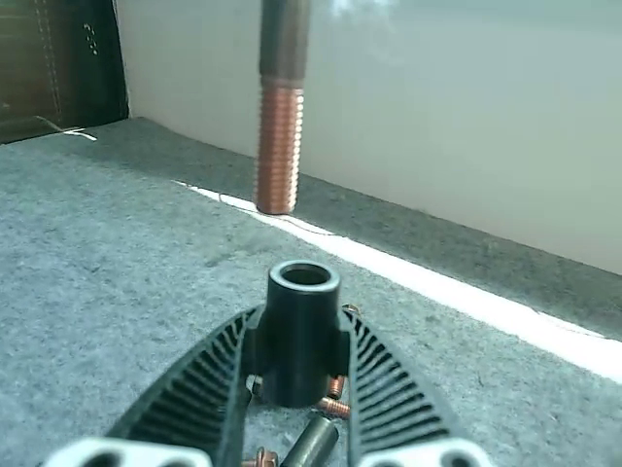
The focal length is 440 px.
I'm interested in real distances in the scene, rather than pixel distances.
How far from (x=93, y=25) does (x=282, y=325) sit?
73.6cm

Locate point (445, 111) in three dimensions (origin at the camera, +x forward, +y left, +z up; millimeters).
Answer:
(455, -128, 127)

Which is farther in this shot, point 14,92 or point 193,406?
point 14,92

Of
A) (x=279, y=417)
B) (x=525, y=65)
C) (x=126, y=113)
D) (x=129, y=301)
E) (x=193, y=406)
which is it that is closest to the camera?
(x=193, y=406)

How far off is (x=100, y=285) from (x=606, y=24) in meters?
0.459

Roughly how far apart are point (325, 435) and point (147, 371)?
0.122 m

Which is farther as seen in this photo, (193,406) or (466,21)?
(466,21)

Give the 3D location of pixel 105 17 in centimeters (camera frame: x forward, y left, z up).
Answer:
(67.6, 33.4, 33.2)

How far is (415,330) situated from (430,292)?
0.053 meters

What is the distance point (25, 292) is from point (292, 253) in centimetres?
21.3

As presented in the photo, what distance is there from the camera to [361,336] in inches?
4.30

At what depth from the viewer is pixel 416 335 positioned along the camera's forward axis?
32.6 centimetres

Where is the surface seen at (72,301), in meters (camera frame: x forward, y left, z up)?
(0.330, 0.187, -0.050)

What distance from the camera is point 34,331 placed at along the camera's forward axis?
0.300m

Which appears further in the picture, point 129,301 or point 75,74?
point 75,74

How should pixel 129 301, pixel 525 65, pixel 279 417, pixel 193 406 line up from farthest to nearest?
1. pixel 525 65
2. pixel 129 301
3. pixel 279 417
4. pixel 193 406

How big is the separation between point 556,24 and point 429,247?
22.3 cm

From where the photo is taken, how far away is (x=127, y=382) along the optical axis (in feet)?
0.884

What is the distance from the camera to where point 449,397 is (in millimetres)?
278

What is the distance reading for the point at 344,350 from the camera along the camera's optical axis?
0.367ft

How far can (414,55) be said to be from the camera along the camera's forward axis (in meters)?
0.451

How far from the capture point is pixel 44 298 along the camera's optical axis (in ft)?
1.087

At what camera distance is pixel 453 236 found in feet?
1.512
